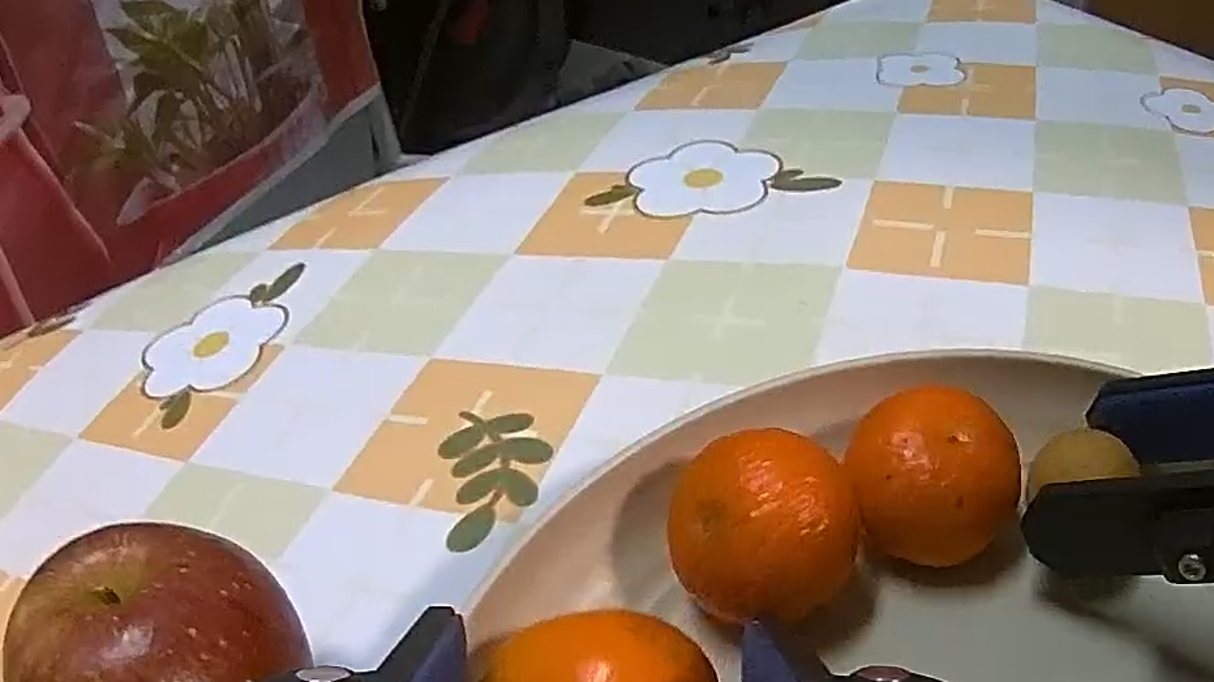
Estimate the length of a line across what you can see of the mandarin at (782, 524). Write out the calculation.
Real span ≈ 3.6 cm
Edge pixels: (666, 528), (858, 523)
Span in the image = √((858 - 666)² + (528 - 523)²) = 192 px
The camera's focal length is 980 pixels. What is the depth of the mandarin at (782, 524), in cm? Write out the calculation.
Distance from the camera = focal length · real span / span in the image = 980 · 3.6 / 192 = 18.4 cm
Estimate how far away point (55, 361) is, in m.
0.335
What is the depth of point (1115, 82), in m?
0.354
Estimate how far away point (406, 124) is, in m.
1.366
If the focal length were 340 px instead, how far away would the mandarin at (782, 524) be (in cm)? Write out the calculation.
Distance from the camera = focal length · real span / span in the image = 340 · 3.6 / 192 = 6.4 cm
